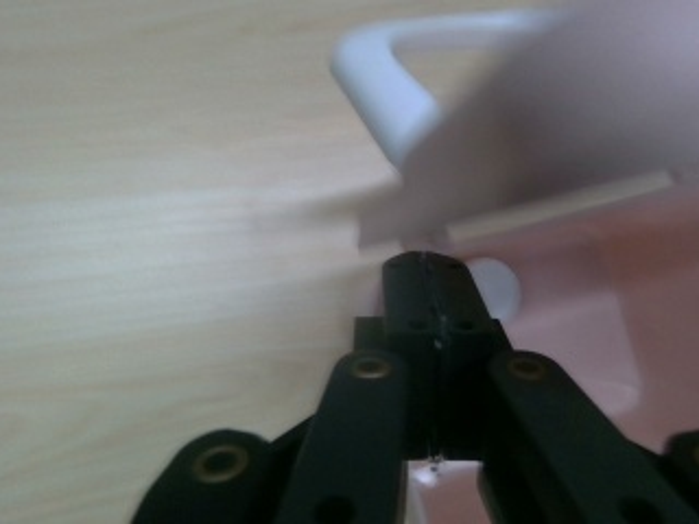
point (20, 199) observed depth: 30 centimeters
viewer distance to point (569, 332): 34 centimeters
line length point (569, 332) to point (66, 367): 34 centimeters
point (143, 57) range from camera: 32 centimeters
